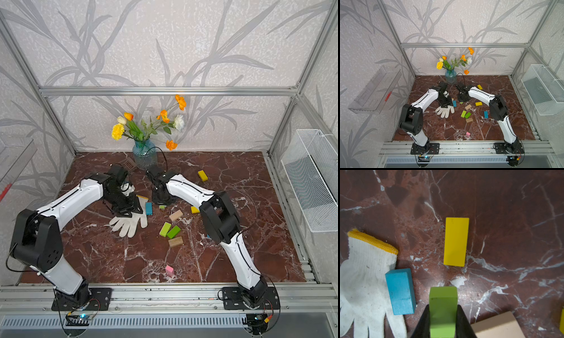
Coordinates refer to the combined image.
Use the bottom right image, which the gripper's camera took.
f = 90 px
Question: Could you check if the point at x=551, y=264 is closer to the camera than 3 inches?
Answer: no

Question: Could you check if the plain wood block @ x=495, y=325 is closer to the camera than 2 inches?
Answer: no

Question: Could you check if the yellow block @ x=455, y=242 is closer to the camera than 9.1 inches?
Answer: yes

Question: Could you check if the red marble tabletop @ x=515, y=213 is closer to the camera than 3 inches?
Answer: no

